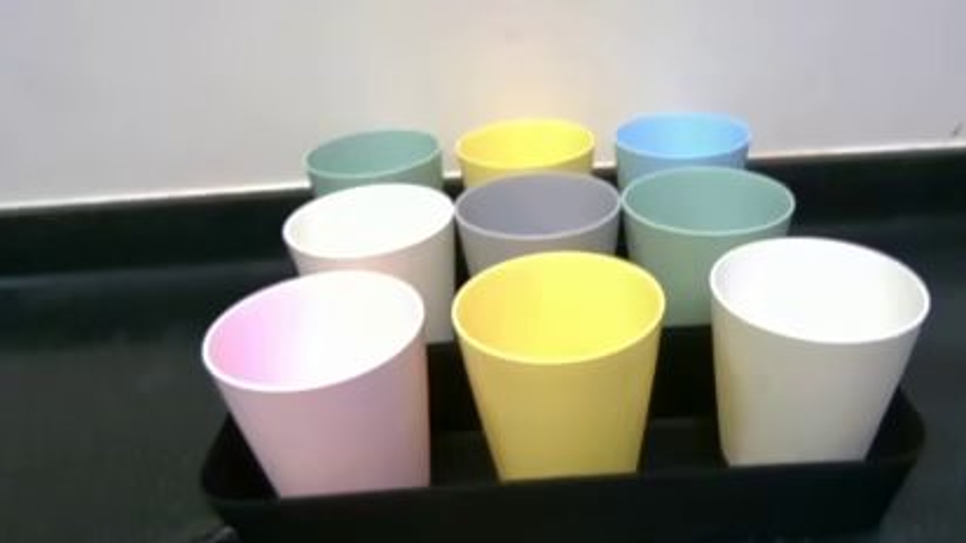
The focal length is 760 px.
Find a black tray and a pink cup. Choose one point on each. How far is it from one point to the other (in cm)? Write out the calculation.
Black tray: pixel (691, 499), depth ≈ 27.9 cm
Pink cup: pixel (312, 349), depth ≈ 30.5 cm
Difference across the image ≈ 15.8 cm
Depth difference = 30.5 − 27.9 = 2.6 cm
Straight-line distance = √(difference across the image² + depth difference²) = √(15.8² + 2.6²) = 16.0 cm
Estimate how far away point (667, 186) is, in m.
0.381
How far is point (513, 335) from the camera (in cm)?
31.5
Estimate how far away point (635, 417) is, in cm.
28.4
